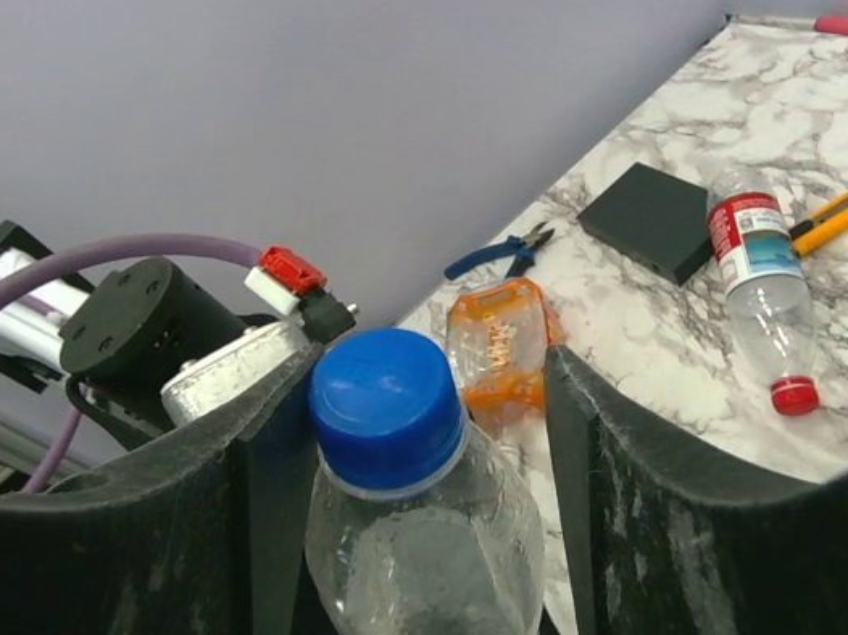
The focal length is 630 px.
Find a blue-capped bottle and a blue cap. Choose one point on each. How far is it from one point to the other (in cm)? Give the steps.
Blue-capped bottle: at (424, 543), depth ≈ 14.0 cm
Blue cap: at (386, 406), depth ≈ 12.2 cm
Gap in the image plane ≈ 3.5 cm
Depth gap = 14.0 - 12.2 = 1.8 cm
Distance = √(gap in the image plane² + depth gap²) = √(3.5² + 1.8²) = 3.9 cm
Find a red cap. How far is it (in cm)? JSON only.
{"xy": [793, 395], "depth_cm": 46.3}
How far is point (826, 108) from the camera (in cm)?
67.7
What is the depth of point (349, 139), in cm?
73.6
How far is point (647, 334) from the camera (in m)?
0.61
